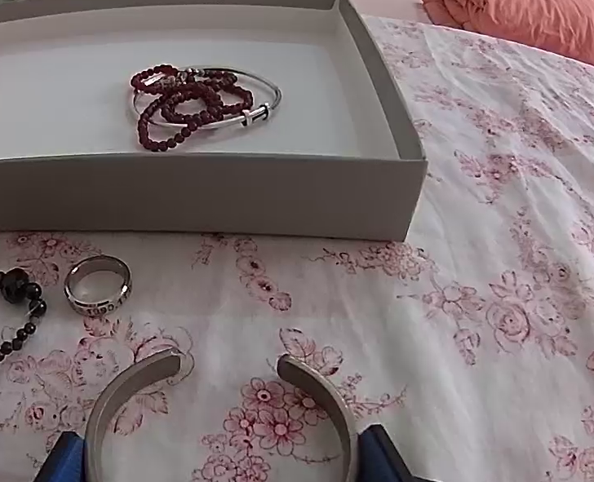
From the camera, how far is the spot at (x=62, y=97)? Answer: 24.1 cm
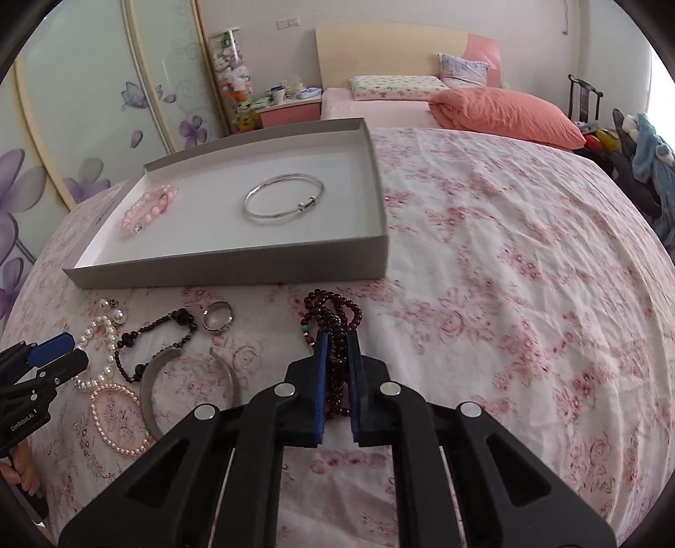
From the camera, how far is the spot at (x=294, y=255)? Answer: 13.9 cm
